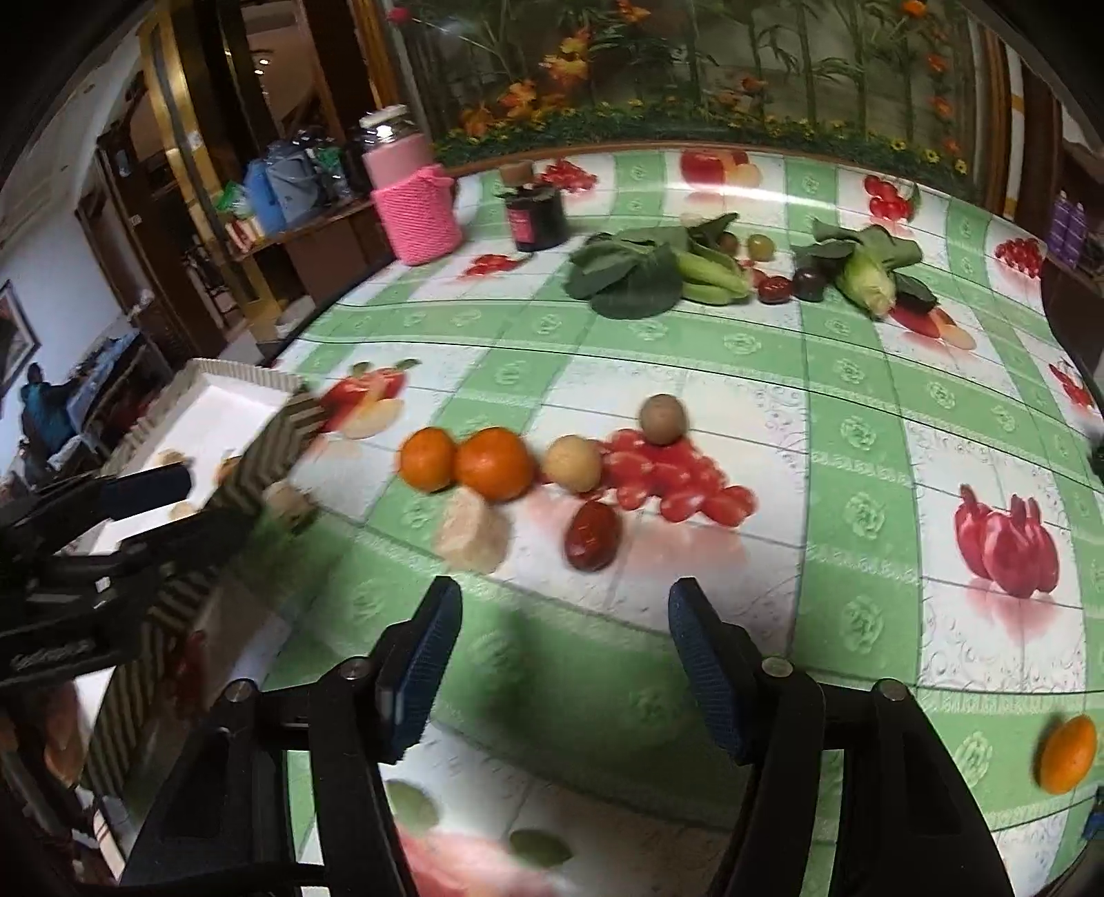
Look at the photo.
Judging by the image, how wide do you think the date is? Answer in cm.

2.1

